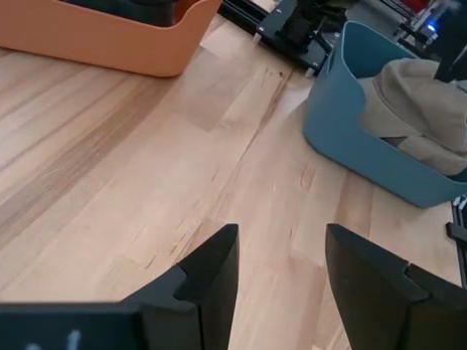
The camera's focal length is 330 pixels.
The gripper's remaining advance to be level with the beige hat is 31.6 centimetres.
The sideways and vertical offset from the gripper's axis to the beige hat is 19.3 centimetres to the right and 0.8 centimetres up.
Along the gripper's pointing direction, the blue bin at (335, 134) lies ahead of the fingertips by 31.5 centimetres.
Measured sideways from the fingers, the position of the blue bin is 9.2 centimetres to the right.
